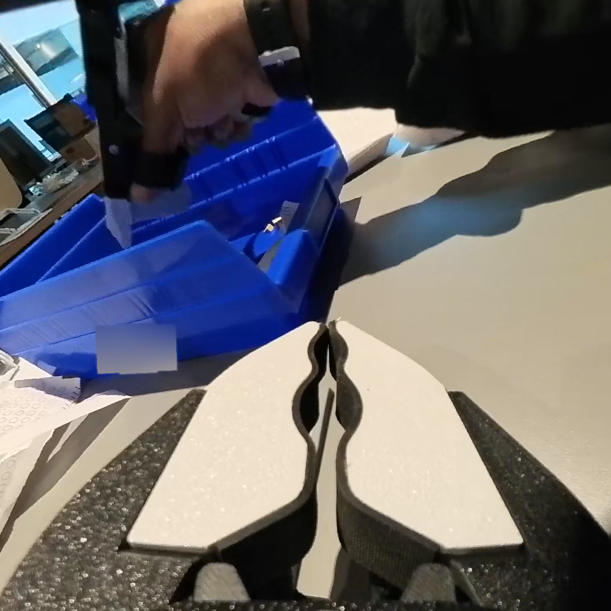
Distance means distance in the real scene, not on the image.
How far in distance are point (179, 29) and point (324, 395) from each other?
0.22 meters

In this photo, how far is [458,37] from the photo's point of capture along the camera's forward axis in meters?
0.25

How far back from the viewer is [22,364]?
1.628ft

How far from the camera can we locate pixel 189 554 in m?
0.06

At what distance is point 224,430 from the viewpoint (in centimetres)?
8.2

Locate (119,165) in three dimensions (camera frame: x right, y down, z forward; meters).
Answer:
(-0.118, -0.086, 0.287)

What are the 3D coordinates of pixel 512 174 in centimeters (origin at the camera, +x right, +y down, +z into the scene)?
(15.8, -9.6, 31.5)

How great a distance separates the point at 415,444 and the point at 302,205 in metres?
0.26

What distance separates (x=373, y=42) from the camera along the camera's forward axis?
0.839 feet

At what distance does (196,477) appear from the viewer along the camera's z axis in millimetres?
72

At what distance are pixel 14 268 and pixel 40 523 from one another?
0.24m

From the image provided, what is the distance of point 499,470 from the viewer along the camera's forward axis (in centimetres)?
7.0

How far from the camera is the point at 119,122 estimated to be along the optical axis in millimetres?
273

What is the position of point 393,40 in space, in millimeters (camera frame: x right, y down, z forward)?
(52, -149, 255)

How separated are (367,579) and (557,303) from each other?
161 mm

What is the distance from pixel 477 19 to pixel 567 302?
0.536 feet

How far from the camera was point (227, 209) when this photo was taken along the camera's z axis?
45.5 centimetres
